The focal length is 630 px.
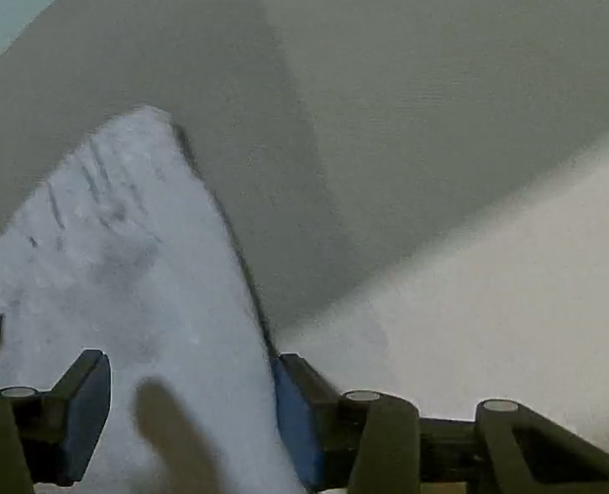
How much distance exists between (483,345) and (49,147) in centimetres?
18.0

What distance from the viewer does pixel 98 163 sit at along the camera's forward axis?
19.9cm

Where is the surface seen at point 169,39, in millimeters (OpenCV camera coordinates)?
(-46, -74, 209)

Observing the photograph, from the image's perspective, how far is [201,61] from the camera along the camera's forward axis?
0.196m

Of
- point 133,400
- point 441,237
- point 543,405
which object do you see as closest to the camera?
point 543,405

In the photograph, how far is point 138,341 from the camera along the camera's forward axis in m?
0.164

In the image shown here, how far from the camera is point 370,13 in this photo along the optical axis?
0.546 feet

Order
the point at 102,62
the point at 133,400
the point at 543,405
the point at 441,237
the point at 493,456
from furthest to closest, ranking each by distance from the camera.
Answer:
the point at 102,62
the point at 133,400
the point at 441,237
the point at 543,405
the point at 493,456

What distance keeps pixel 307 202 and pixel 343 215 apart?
12mm

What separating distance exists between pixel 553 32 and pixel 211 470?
0.133 meters

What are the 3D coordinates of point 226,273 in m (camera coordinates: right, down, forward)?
(-0.021, 0.007, 0.165)

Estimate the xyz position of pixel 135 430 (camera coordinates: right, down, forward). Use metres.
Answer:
(-0.043, 0.049, 0.156)

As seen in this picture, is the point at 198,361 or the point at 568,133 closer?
the point at 568,133

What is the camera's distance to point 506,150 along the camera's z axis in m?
0.136

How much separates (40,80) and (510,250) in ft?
0.696

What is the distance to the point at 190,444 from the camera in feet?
0.486

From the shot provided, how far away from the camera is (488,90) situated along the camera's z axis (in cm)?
14.2

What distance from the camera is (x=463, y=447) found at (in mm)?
91

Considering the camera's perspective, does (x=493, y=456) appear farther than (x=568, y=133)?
No

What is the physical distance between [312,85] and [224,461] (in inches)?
4.00

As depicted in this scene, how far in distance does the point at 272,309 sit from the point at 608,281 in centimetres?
8.0

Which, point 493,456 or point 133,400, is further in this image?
point 133,400

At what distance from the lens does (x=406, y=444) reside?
8.6 cm
